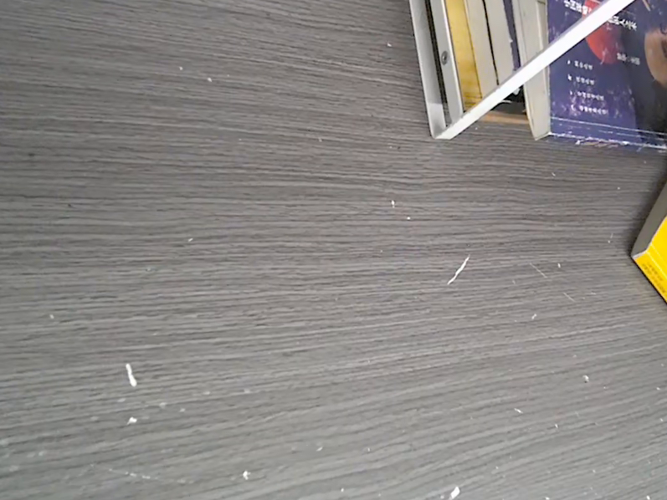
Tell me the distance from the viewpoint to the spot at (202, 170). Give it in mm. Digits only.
294
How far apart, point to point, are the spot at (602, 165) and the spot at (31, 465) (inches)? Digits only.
15.5
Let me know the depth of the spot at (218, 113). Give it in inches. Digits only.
12.0
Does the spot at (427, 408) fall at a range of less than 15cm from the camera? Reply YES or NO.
NO.
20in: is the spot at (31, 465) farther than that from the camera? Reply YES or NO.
NO.
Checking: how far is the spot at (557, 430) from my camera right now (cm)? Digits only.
34.2
